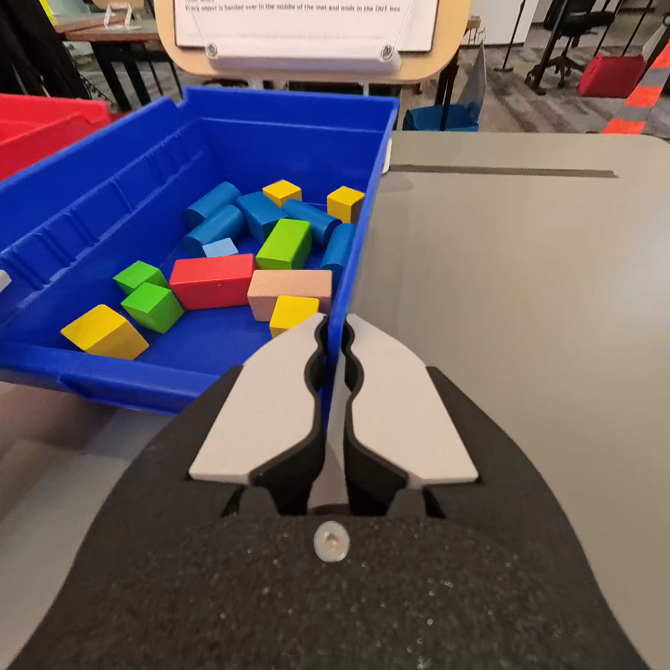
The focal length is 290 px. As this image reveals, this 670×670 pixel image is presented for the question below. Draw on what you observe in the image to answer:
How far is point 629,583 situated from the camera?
0.135 meters

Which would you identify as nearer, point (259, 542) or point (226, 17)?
point (259, 542)

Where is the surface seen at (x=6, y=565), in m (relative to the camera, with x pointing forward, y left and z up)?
(0.144, 0.165, -0.116)

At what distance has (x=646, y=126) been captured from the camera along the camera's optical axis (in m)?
2.436

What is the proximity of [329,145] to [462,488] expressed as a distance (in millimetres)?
333

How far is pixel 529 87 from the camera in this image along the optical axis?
3334mm

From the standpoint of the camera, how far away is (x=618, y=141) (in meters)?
0.486

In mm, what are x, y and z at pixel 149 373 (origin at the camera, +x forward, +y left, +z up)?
(140, 89, -19)

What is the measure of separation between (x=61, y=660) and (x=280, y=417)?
1.92 inches

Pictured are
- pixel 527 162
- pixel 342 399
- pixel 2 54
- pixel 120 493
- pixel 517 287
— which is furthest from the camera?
pixel 2 54

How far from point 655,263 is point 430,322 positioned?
242 millimetres

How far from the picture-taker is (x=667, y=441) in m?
0.177

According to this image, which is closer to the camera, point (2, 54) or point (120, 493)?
point (120, 493)

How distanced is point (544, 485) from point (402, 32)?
42.4 cm

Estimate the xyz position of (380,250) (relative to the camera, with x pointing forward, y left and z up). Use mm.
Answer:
(309, -48, 88)

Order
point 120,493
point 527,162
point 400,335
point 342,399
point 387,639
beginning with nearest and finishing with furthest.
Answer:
point 387,639 < point 120,493 < point 342,399 < point 400,335 < point 527,162

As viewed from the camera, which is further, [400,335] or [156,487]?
[400,335]

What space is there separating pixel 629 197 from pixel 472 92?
199.9 centimetres

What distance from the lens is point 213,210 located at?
0.960 ft

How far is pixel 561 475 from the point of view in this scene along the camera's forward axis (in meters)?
0.166

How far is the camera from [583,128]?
8.103 ft

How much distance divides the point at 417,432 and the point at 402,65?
0.403m

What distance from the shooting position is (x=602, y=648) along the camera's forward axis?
4.1 centimetres
